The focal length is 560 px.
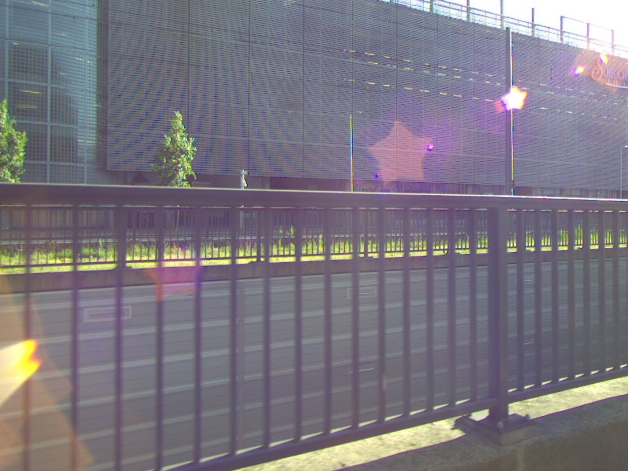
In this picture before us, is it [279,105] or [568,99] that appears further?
[568,99]

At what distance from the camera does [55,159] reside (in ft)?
132

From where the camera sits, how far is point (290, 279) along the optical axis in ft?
35.3

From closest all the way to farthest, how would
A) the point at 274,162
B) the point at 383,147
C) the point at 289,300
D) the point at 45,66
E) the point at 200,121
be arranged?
1. the point at 289,300
2. the point at 45,66
3. the point at 200,121
4. the point at 274,162
5. the point at 383,147

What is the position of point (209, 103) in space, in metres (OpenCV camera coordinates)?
(-8.80, -10.64, 46.42)

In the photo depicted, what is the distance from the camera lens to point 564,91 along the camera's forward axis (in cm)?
6887

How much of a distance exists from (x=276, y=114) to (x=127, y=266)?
41481 millimetres

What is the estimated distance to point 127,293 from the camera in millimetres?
9325

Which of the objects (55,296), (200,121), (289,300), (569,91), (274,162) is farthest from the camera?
(569,91)

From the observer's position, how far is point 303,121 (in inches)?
2000

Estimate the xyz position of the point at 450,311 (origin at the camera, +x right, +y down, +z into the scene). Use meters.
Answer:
(3.10, 1.65, 12.85)

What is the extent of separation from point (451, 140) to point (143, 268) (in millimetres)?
54686

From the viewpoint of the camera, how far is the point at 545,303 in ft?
47.9

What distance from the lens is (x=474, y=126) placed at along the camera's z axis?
6161 centimetres

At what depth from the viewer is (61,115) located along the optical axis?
4047cm

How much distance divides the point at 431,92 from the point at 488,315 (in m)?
60.5

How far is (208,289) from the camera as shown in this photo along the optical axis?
32.8 ft

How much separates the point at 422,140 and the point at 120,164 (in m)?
30.4

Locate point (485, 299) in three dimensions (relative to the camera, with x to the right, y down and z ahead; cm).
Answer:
(406, 145, 1337)

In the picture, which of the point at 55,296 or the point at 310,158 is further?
the point at 310,158

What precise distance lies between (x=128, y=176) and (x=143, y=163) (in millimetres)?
2339

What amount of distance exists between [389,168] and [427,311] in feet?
148

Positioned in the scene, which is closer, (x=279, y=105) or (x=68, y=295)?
(x=68, y=295)
